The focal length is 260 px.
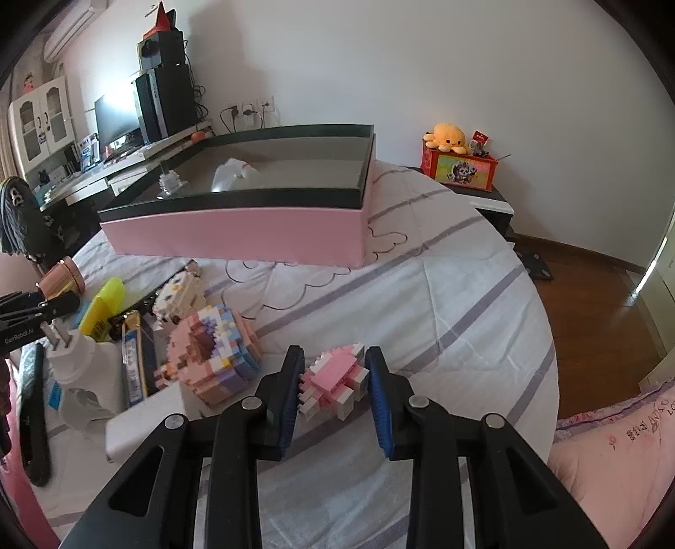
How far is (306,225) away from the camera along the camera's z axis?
6.43 inches

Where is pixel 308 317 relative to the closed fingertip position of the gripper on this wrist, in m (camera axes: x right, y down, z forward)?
(-0.015, -0.020, 0.021)

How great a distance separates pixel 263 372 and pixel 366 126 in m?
0.326

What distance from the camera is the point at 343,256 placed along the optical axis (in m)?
0.176

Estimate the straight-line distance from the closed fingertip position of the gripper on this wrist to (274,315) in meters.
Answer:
0.048

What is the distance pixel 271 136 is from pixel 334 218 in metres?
0.265

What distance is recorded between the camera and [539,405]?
97 millimetres

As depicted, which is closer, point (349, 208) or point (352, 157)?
point (349, 208)

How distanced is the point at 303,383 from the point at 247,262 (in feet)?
0.392

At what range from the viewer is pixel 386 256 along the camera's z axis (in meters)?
0.186

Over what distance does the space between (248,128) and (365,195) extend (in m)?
1.285

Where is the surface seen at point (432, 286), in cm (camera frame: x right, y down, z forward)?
(6.6, -0.2, 16.2)

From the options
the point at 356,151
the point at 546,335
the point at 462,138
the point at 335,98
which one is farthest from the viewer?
the point at 335,98

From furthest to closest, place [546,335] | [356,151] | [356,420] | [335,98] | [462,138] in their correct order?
1. [335,98]
2. [462,138]
3. [356,151]
4. [546,335]
5. [356,420]

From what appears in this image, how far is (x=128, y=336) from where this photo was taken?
0.408 ft

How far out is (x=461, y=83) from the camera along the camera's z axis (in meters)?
0.804

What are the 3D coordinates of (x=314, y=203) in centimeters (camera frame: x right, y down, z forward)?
(-1.1, -5.3, 15.3)

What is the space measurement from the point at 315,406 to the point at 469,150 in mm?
1220

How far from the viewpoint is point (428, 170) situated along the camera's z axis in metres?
1.011

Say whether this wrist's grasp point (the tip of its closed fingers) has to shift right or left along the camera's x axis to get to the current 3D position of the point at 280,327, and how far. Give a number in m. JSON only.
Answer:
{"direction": "left", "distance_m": 0.031}

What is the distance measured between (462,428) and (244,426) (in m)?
0.066

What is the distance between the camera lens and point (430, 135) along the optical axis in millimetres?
927

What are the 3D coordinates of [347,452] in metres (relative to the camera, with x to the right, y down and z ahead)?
(0.006, 0.070, 0.096)

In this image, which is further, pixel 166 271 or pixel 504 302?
pixel 166 271

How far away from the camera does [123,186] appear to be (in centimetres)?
79.4

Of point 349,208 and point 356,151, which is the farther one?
point 356,151

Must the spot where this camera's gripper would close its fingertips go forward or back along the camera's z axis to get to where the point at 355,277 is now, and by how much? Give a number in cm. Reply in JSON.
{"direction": "forward", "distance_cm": 4.3}
